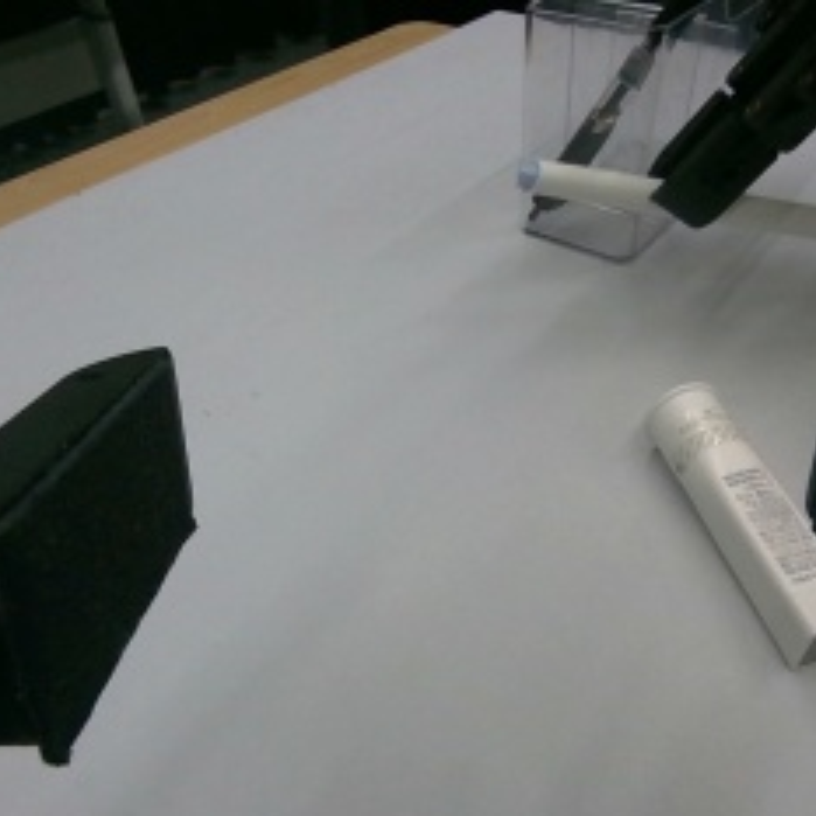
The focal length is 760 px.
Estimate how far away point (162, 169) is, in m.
0.44
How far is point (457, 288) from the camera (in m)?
0.34
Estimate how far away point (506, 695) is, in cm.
19.8
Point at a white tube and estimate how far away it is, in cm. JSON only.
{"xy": [814, 607], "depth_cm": 19.1}
